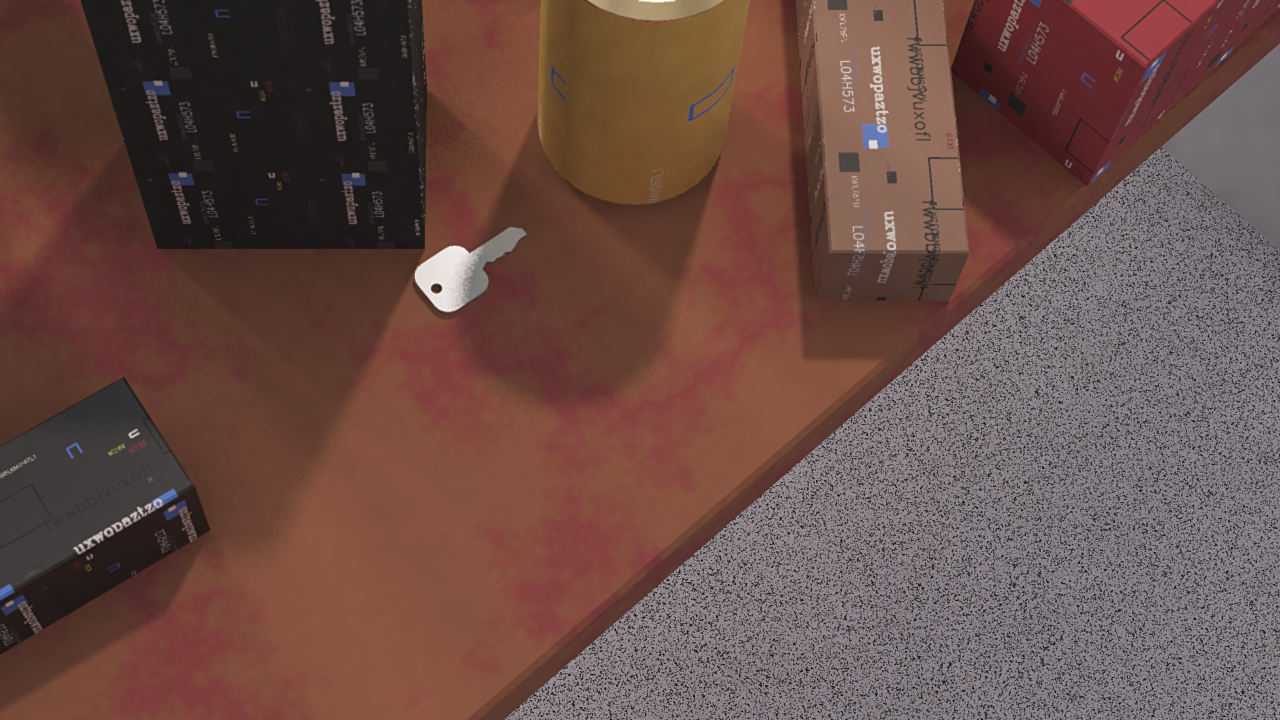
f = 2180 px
Input: Depth comparison between the spot at pixel 878,413 and the key @ 463,272: which is farther?
Output: the spot at pixel 878,413
Input: Where along the depth axis is the spot at pixel 740,549, counting from the camera? A rough figure will do.
Output: 59 inches
Input: Need to know if the spot at pixel 899,382 is further from the camera than the spot at pixel 72,433.
Output: yes
Input: distance camera the spot at pixel 425,370
A rough figure will do.
Output: 28 inches
